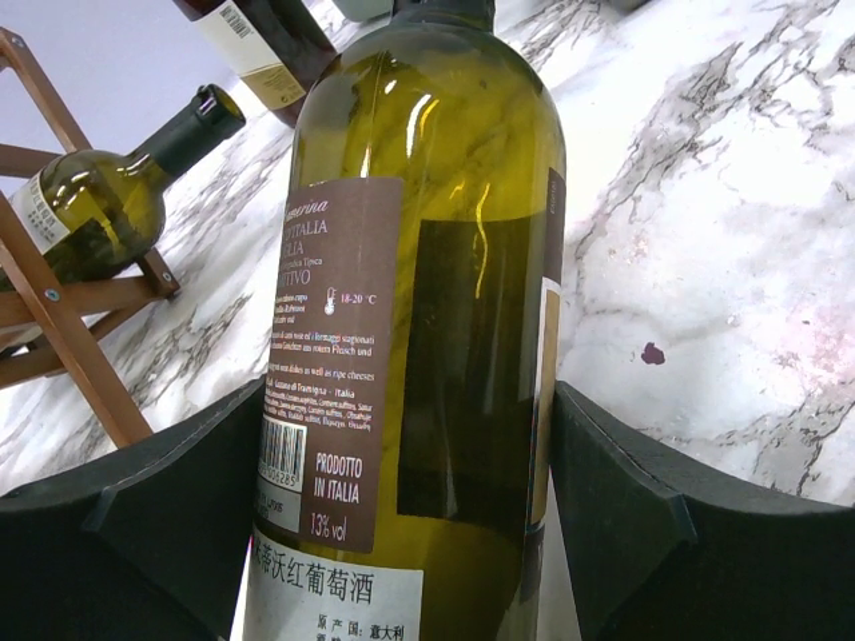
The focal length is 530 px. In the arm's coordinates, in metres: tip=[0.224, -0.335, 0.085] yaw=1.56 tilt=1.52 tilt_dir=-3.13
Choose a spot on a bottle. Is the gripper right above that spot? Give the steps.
Bottle: at (405, 470)
Going straight down, the gripper lands at: (408, 393)
Gap right in the picture ≈ 0.015 m
Gap up in the picture ≈ -0.036 m
Picture right, in the arm's axes = (cos(yaw), sin(yaw)) = (cos(1.56), sin(1.56)) = (0.011, 1.000)
Picture up, in the arm's axes = (-sin(yaw), cos(yaw)) = (-1.000, 0.011)
Move = gap right × picture right + gap up × picture up = 0.015 × (0.011, 1.000) + (-0.036) × (-1.000, 0.011) = (0.036, 0.015) m
Goal = tip + move = (0.224, -0.335) + (0.036, 0.015) = (0.260, -0.320) m
Length of the move = √(0.036² + 0.015²) = 0.039 m
Lined up (within 0.02 m)? 0.039 ≥ 0.02, so no
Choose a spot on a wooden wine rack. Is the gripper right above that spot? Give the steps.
Wooden wine rack: at (43, 306)
Going straight down, the gripper lands at: (408, 393)
Gap right in the picture ≈ -0.221 m
Gap up in the picture ≈ 0.104 m
Picture right, in the arm's axes = (cos(yaw), sin(yaw)) = (cos(1.56), sin(1.56)) = (0.011, 1.000)
Picture up, in the arm's axes = (-sin(yaw), cos(yaw)) = (-1.000, 0.011)
Move = gap right × picture right + gap up × picture up = -0.221 × (0.011, 1.000) + 0.104 × (-1.000, 0.011) = (-0.106, -0.220) m
Goal = tip + move = (0.224, -0.335) + (-0.106, -0.220) = (0.118, -0.555) m
Length of the move = √((-0.106)² + (-0.220)²) = 0.244 m
Lined up (within 0.02 m)? 0.244 ≥ 0.02, so no
